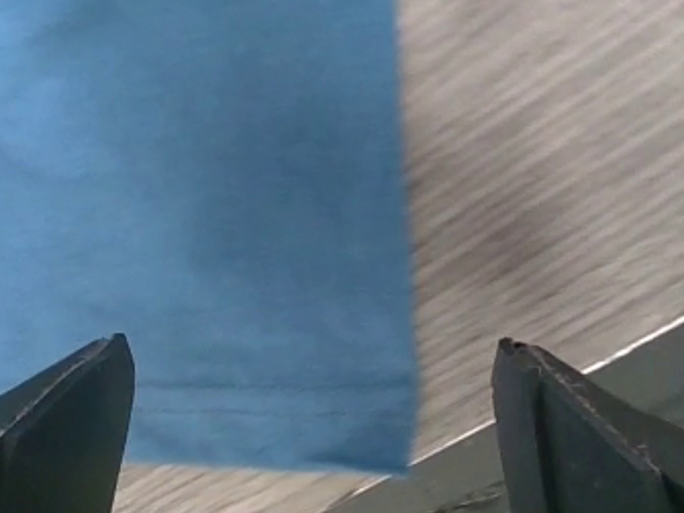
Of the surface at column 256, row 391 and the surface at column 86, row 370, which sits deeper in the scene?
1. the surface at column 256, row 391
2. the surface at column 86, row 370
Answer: 1
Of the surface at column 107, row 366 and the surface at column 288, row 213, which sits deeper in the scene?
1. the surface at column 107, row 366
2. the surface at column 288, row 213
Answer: 2
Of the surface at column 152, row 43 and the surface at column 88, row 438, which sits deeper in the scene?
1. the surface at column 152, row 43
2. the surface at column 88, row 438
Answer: 1
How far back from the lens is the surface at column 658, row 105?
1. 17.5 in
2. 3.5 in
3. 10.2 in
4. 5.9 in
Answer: 4
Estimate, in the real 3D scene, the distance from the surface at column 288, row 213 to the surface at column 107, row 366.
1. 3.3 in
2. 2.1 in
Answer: 2
